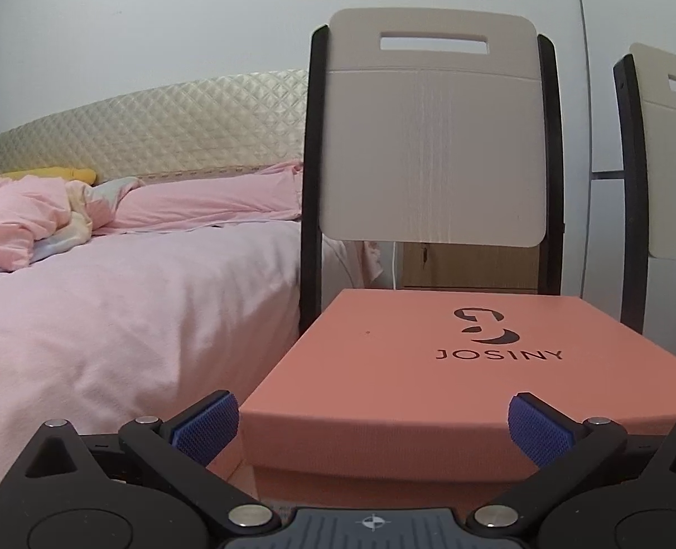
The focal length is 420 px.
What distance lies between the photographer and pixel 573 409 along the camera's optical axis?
0.567ft

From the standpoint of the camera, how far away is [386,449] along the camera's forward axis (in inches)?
7.42

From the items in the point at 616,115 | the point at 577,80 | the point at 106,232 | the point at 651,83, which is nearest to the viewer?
the point at 651,83

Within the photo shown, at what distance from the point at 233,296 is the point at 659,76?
662mm

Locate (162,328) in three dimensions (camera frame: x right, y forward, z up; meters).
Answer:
(-0.123, 0.272, -0.036)

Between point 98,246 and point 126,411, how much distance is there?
1.877 ft

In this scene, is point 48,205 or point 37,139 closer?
point 48,205

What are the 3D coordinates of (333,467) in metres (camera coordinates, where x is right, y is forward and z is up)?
(-0.004, 0.196, -0.097)

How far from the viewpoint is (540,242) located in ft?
1.619

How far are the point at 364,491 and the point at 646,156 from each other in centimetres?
56.2

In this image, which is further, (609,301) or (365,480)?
(609,301)

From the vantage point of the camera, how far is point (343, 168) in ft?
1.737

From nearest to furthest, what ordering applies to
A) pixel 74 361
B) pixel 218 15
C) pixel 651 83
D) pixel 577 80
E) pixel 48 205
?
pixel 74 361, pixel 651 83, pixel 48 205, pixel 577 80, pixel 218 15

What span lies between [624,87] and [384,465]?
0.594 m

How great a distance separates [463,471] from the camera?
7.17 inches

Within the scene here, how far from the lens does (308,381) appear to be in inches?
9.35

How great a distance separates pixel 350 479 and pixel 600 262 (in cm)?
136.6

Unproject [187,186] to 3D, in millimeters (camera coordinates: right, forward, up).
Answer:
(-394, 1023, 229)

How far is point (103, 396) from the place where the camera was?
0.621 feet

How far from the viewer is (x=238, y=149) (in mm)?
1313

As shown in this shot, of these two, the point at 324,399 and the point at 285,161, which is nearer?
the point at 324,399

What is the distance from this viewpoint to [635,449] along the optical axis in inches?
2.72

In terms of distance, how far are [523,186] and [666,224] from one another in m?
0.228
